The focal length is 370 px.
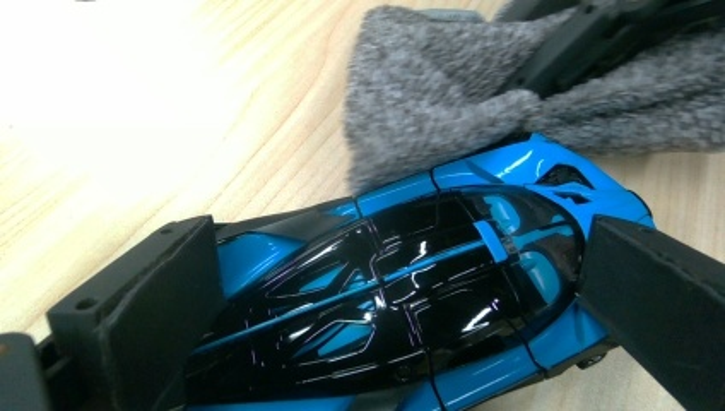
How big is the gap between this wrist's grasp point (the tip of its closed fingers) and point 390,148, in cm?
2.5

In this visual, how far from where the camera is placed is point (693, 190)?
0.138 metres

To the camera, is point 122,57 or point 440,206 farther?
point 122,57

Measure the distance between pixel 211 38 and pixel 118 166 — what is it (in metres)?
0.080

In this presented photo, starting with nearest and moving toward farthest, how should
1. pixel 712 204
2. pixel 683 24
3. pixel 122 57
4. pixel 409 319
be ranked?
pixel 409 319 → pixel 683 24 → pixel 712 204 → pixel 122 57

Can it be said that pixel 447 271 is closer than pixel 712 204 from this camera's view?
Yes

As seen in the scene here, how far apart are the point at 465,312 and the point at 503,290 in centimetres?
1.1

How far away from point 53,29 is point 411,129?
0.197 m

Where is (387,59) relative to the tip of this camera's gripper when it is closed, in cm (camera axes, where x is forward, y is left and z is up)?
(1.1, 0.1, 5.7)

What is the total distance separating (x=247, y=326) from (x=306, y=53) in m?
0.138

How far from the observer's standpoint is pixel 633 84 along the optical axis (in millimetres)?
117

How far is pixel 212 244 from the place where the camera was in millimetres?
80

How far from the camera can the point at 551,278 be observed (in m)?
0.093

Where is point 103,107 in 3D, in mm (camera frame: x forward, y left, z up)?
(161, 113, 43)

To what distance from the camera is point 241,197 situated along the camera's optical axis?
0.453ft

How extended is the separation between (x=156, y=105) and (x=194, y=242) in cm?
11.5

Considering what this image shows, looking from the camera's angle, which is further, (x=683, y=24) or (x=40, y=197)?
(x=40, y=197)

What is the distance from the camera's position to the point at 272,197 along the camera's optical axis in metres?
0.138

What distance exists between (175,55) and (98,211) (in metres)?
0.085

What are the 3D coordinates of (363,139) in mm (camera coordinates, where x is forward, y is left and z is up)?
(118, 0, 21)

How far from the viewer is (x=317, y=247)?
97 millimetres

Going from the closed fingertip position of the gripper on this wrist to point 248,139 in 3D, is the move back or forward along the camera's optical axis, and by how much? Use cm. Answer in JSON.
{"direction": "forward", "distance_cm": 3.8}

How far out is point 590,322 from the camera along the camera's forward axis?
86 millimetres

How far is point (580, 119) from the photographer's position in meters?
0.124

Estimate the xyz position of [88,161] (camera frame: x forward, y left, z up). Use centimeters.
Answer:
(14.6, 10.9, 1.8)

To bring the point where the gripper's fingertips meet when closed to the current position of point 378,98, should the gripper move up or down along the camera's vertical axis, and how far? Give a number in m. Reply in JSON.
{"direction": "up", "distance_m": 0.042}

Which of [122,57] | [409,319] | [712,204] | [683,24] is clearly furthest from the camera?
[122,57]
